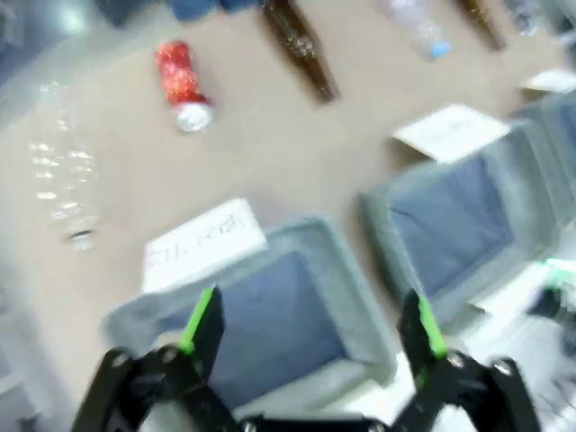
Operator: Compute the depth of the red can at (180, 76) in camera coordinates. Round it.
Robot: About 41 centimeters
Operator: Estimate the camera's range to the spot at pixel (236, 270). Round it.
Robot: About 41 centimeters
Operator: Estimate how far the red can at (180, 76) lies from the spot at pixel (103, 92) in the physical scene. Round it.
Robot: About 13 centimeters
